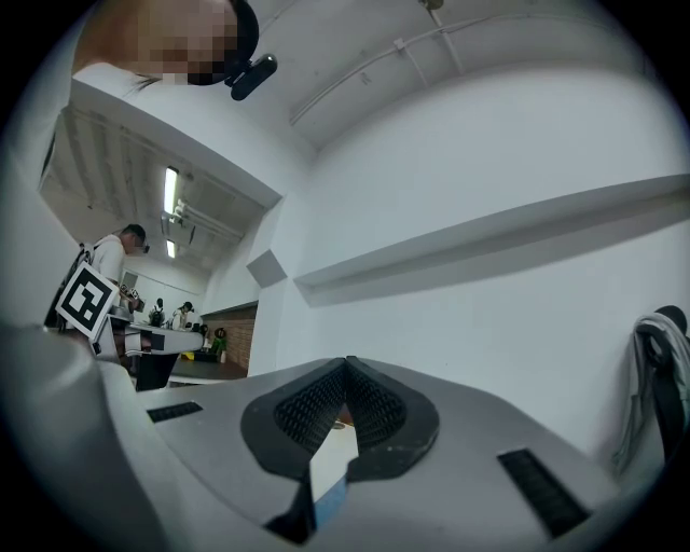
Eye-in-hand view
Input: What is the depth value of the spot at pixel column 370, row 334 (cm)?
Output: 70.1 centimeters
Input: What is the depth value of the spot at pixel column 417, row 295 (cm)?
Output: 63.0 centimeters
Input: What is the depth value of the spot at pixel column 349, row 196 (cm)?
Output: 88.5 centimeters
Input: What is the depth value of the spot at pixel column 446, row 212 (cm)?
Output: 49.5 centimeters
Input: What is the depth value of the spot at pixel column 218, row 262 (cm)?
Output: 414.4 centimeters
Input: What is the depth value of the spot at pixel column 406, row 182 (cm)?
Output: 65.5 centimeters
